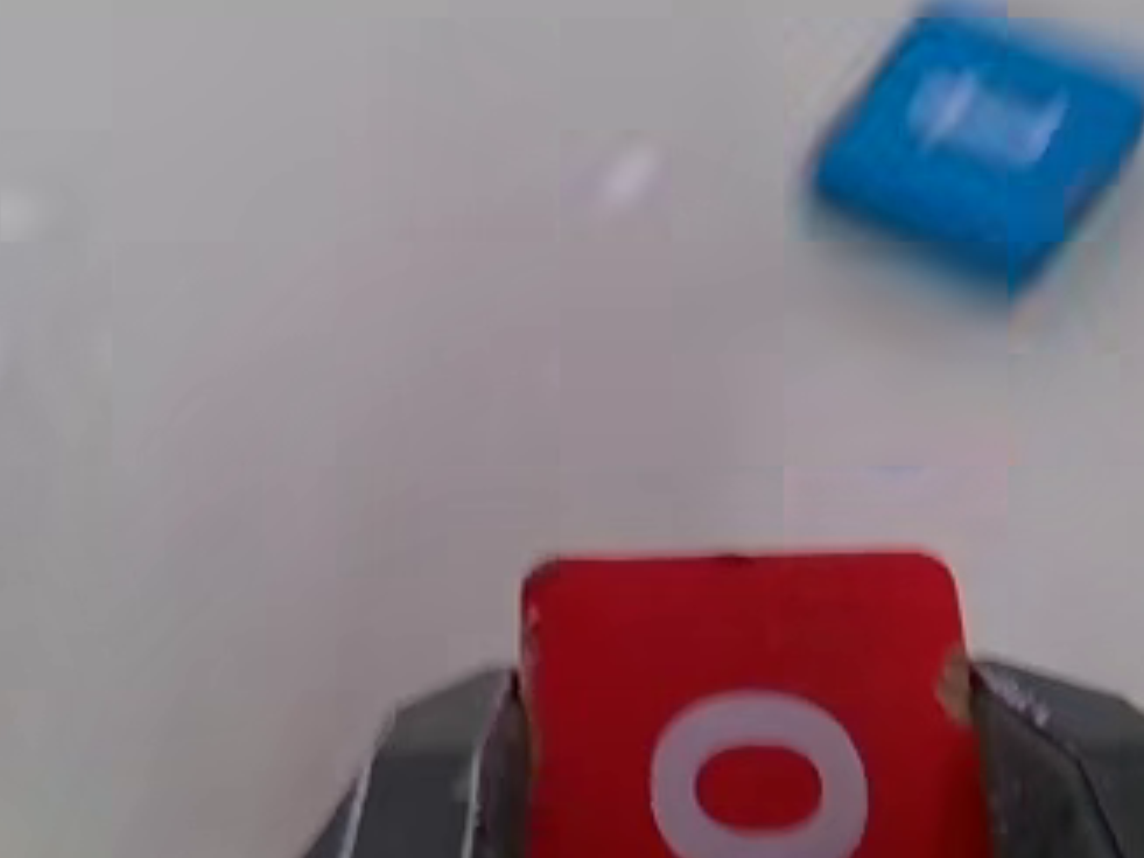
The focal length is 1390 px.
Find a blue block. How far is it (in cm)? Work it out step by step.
Pixel: (991, 124)
Endpoints: (874, 78), (1105, 187)
Span in the image = √((1105 - 874)² + (187 - 78)²) = 255 px
True span ≈ 3.1 cm
Distance from the camera = focal length · true span / span in the image = 1390 · 3.1 / 255 = 16.9 cm
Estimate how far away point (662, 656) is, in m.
0.103
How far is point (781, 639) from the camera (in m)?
0.103
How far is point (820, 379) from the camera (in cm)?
16.2
